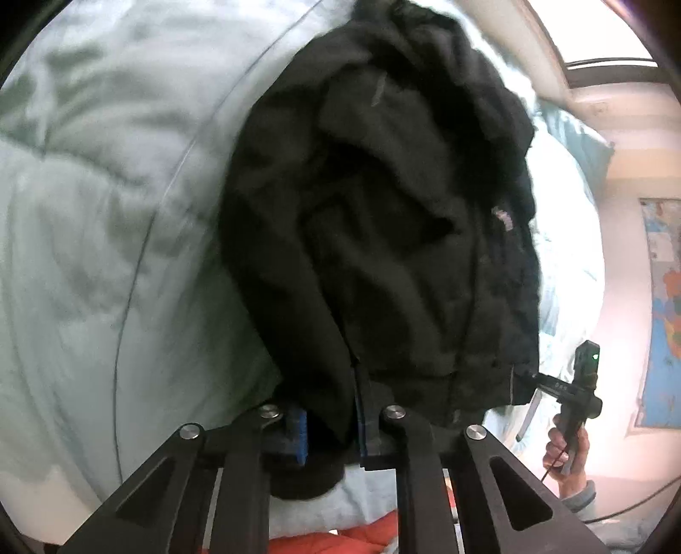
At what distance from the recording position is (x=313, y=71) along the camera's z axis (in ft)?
0.40

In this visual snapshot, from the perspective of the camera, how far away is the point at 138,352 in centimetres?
9.4

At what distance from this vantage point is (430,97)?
201 mm

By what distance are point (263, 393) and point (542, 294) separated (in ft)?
2.06

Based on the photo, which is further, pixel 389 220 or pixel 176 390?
pixel 389 220

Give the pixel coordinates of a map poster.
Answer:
(666,315)

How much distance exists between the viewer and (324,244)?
145 mm

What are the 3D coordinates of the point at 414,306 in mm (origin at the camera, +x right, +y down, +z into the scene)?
(56, 11, 180)

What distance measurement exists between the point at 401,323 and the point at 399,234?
0.201ft

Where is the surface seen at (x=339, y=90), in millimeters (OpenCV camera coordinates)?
(3, -132, 138)

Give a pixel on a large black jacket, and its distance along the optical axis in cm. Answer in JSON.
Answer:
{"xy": [382, 221], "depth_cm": 16.8}

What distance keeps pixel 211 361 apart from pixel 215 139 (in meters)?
0.11

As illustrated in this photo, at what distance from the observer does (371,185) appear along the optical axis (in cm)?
16.1

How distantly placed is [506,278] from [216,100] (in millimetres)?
377

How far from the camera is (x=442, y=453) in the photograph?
0.06 m

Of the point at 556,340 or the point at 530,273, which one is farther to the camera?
the point at 556,340

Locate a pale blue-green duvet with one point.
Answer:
[106, 213]

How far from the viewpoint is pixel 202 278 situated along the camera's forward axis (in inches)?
4.47

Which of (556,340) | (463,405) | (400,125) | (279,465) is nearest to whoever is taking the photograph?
(279,465)

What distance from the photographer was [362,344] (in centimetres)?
16.3
